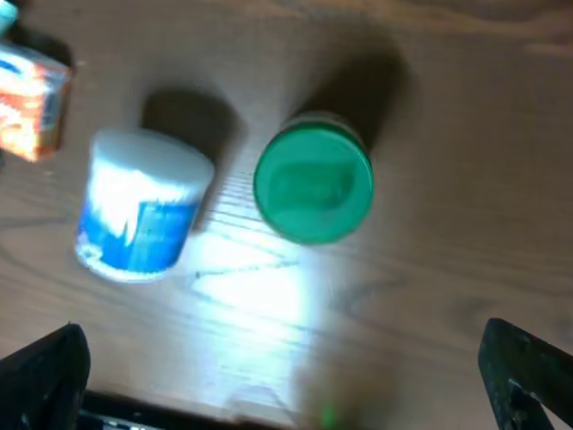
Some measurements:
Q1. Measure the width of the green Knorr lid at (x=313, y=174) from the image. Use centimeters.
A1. 6.3 centimeters

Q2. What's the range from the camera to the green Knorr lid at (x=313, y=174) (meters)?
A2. 0.206 meters

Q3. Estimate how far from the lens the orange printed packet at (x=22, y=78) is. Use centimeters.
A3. 26.7 centimeters

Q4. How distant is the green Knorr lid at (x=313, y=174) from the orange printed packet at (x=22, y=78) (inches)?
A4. 8.6 inches

